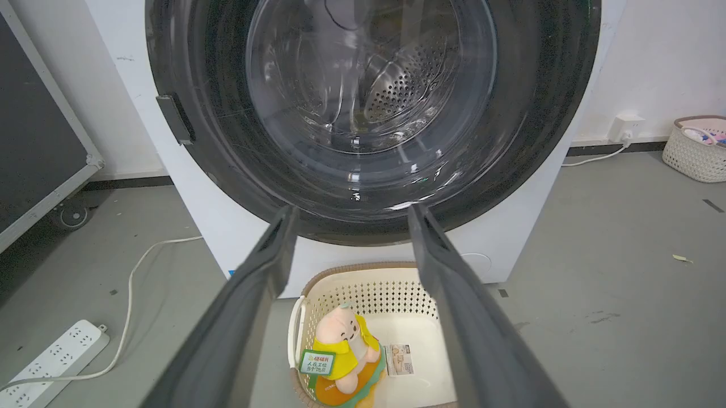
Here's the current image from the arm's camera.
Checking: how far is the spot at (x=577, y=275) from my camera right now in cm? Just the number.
64.9
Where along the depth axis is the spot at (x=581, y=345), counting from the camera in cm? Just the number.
52.9
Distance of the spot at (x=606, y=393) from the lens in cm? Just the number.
46.0
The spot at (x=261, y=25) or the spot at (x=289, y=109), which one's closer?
spot at (x=261, y=25)
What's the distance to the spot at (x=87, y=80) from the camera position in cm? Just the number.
81.4
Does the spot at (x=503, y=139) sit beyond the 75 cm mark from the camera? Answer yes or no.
no
